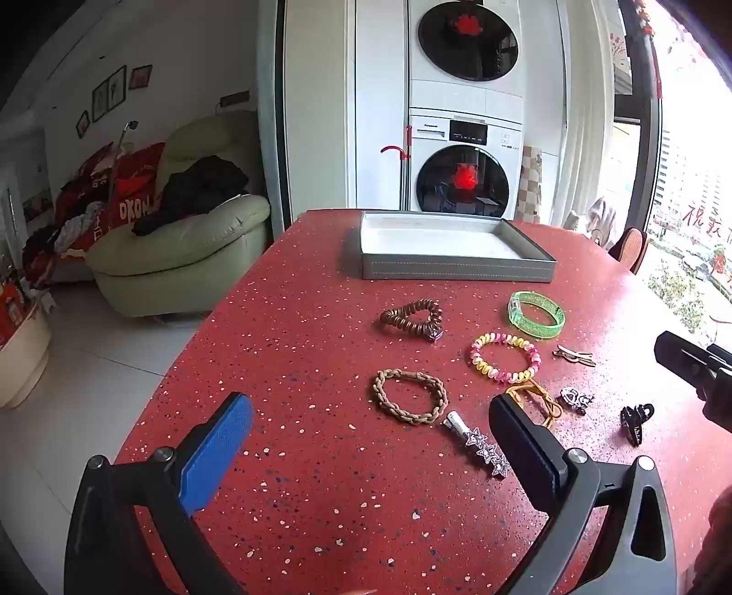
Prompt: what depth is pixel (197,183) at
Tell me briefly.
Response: Relative to the camera, pixel (197,183) sits at a depth of 104.5cm.

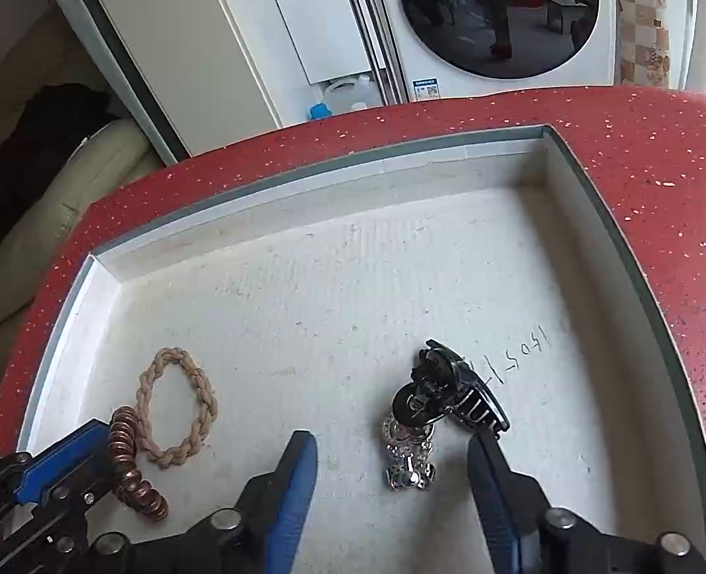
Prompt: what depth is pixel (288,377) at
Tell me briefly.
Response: Relative to the camera, pixel (288,377) sits at a depth of 16.5cm.

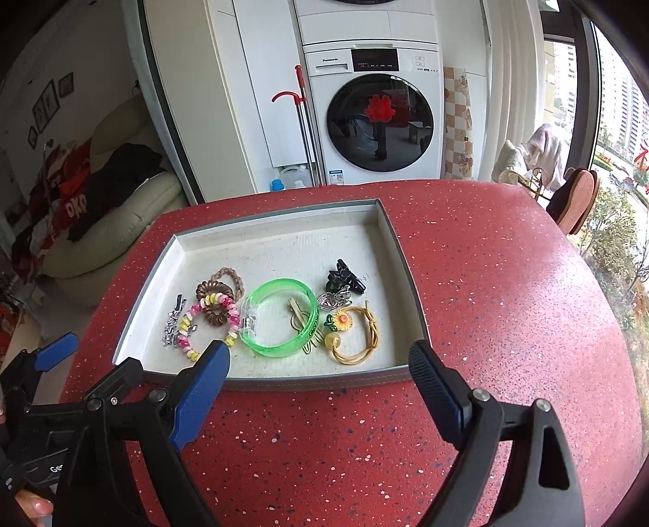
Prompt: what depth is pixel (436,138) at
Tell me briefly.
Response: Relative to the camera, pixel (436,138) sits at a depth of 95.9cm.

